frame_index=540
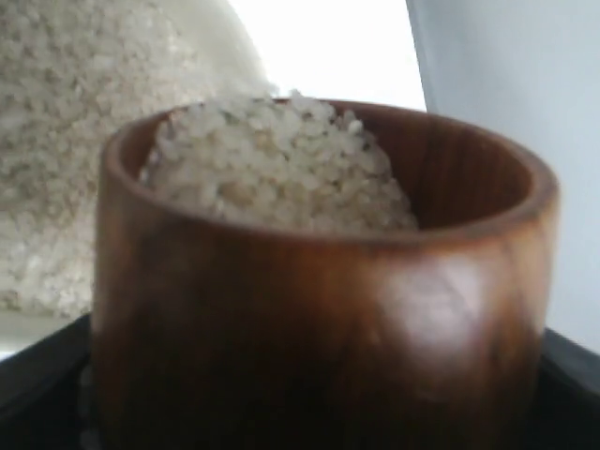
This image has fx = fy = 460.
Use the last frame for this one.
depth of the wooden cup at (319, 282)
5.4 cm
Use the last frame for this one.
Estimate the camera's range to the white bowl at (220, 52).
16.6 cm
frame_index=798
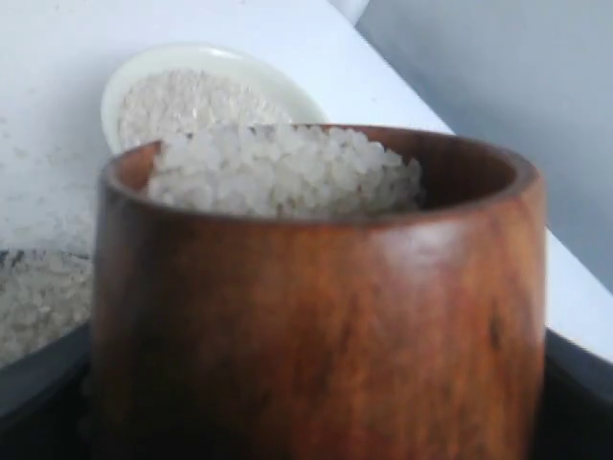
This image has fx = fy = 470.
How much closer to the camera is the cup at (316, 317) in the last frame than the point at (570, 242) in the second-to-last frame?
31.1 cm
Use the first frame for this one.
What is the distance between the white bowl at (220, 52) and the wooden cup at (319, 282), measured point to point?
13.3 cm
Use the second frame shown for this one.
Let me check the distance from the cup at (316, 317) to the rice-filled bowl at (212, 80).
24.7 cm
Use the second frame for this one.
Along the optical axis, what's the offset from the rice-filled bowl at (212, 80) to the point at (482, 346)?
-21.7 cm
